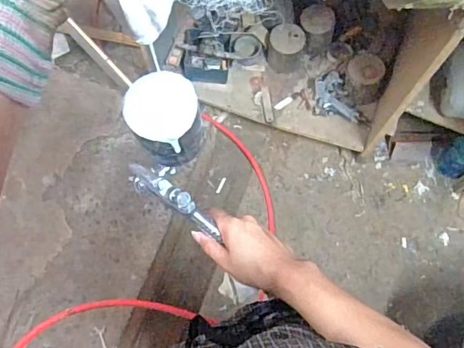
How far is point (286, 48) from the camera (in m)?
1.42
